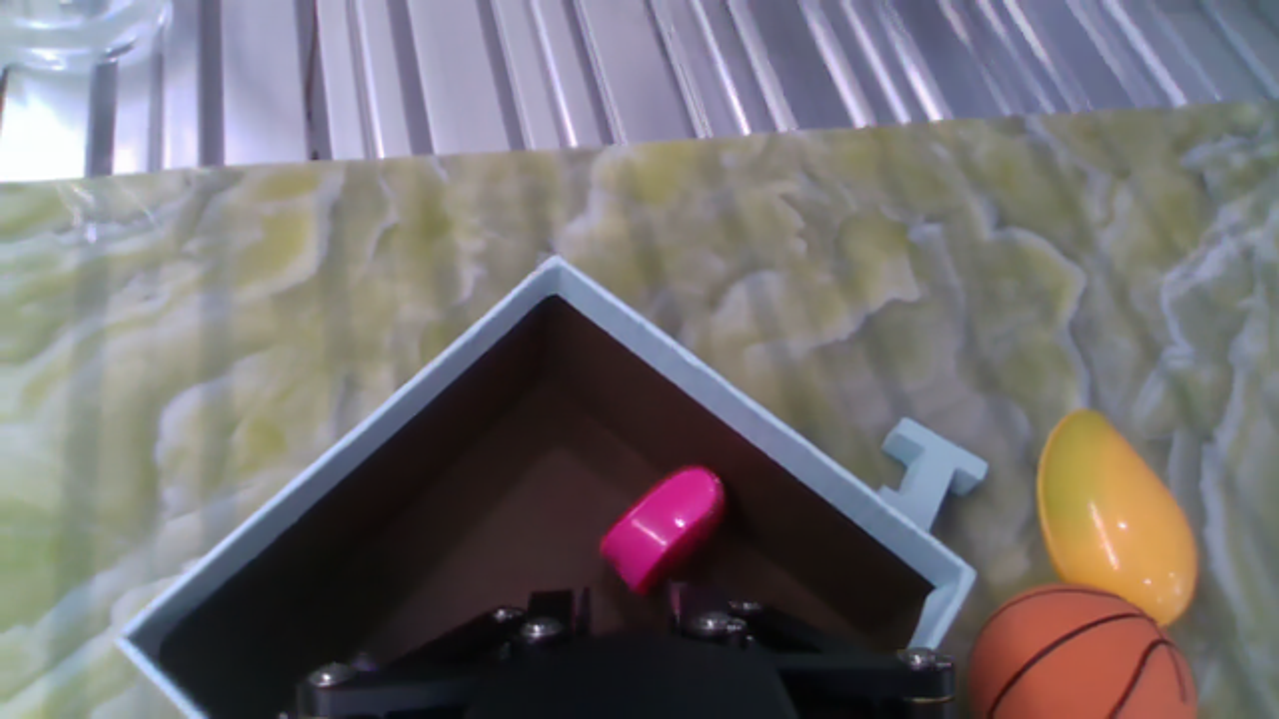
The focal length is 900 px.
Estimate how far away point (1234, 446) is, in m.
0.357
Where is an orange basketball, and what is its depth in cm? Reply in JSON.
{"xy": [1078, 656], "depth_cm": 24.3}
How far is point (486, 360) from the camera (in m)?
0.266
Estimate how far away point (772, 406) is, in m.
0.334
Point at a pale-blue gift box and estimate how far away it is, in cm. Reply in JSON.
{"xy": [334, 458], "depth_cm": 22.8}
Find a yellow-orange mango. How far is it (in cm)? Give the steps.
Location: (1112, 514)
Edges: (1057, 571), (1163, 483)
Size in the image = √((1163 - 1057)² + (571 - 483)²) = 138 px
True size ≈ 4.8 cm
Distance from the camera = focal length × true size / size in the image = 900 × 4.8 / 138 = 31.3 cm
